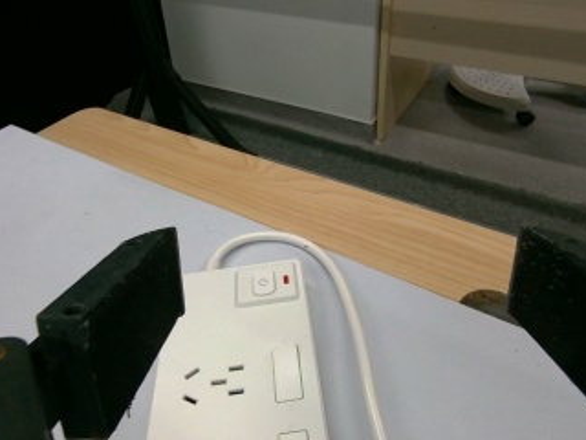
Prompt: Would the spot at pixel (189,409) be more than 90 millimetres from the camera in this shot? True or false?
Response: True.

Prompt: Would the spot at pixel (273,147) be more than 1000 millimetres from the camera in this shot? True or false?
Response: True.

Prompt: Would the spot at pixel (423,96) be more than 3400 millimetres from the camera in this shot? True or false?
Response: False.

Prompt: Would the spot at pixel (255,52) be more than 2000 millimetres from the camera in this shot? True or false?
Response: False.

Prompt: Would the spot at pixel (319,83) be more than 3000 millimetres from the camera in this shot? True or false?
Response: False.

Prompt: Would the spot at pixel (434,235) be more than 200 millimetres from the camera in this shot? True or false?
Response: True.

